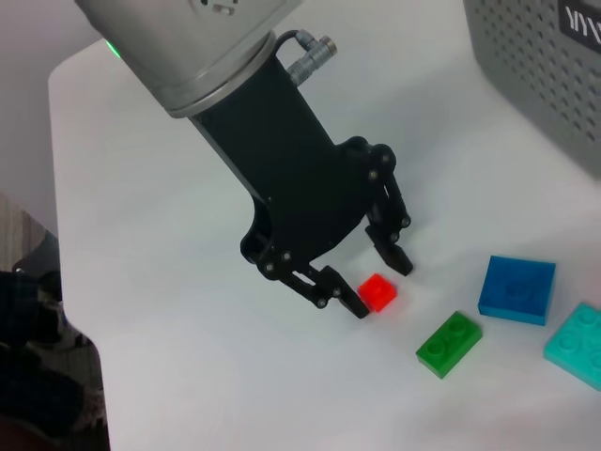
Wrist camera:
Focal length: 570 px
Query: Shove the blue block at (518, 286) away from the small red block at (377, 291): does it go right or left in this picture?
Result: right
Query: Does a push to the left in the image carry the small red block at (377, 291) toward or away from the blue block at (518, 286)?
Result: away from
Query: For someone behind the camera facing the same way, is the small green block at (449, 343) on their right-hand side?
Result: yes
